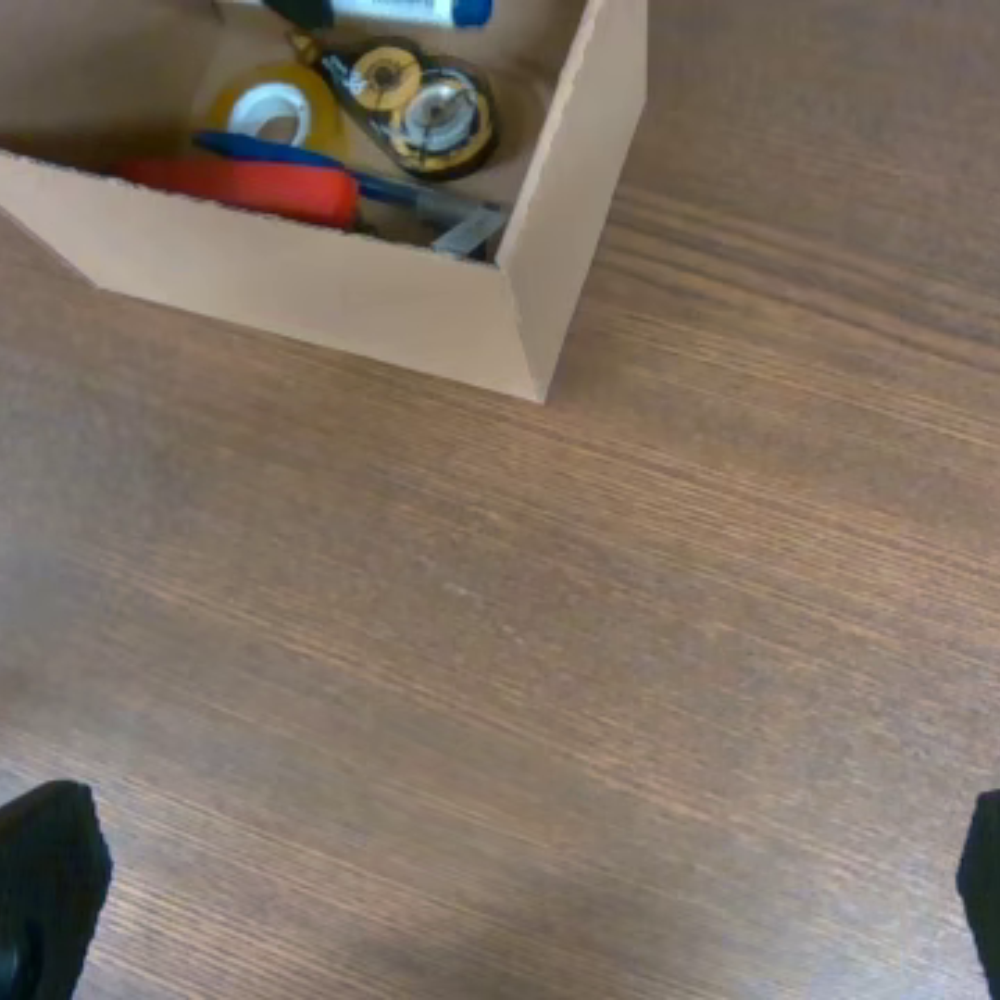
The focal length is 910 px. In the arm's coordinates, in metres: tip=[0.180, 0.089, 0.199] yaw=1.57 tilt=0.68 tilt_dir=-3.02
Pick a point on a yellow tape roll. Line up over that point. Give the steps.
Yellow tape roll: at (276, 93)
Where the gripper would land: (601, 760)
Error right in the image: about -0.127 m
Error up in the image: about 0.256 m
Image right, in the arm's axes = (cos(yaw), sin(yaw)) = (cos(1.57), sin(1.57)) = (0.001, 1.000)
Image up, in the arm's axes = (-sin(yaw), cos(yaw)) = (-1.000, 0.001)
Move = error right * image right + error up * image up = -0.127 * (0.001, 1.000) + 0.256 * (-1.000, 0.001) = (-0.256, -0.127) m
Goal = tip + move = (0.180, 0.089) + (-0.256, -0.127) = (-0.076, -0.038) m
Distance to move = sqrt((-0.256)^2 + (-0.127)^2) = 0.286 m
Lined up before moving (within 0.02 m)? 0.286 >= 0.02, so no
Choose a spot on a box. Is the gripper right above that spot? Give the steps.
Box: at (73, 87)
Where the gripper would land: (601, 760)
Error right in the image: about -0.184 m
Error up in the image: about 0.231 m
Image right, in the arm's axes = (cos(yaw), sin(yaw)) = (cos(1.57), sin(1.57)) = (0.001, 1.000)
Image up, in the arm's axes = (-sin(yaw), cos(yaw)) = (-1.000, 0.001)
Move = error right * image right + error up * image up = -0.184 * (0.001, 1.000) + 0.231 * (-1.000, 0.001) = (-0.231, -0.184) m
Goal = tip + move = (0.180, 0.089) + (-0.231, -0.184) = (-0.051, -0.095) m
Distance to move = sqrt((-0.231)^2 + (-0.184)^2) = 0.295 m
Lined up (within 0.02 m)? 0.295 >= 0.02, so no
